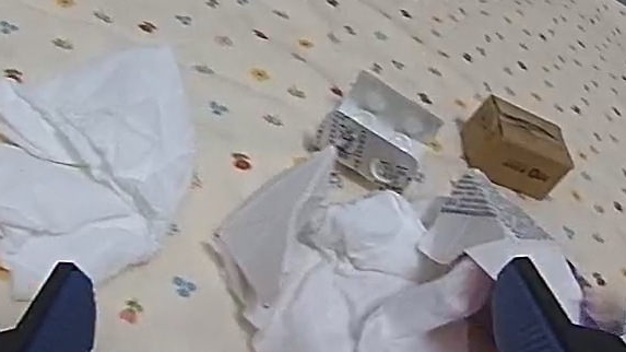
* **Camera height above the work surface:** 165 mm.
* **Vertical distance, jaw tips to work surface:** 65 mm.
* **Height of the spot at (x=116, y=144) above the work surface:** 15 mm.
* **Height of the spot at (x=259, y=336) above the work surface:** 0 mm.
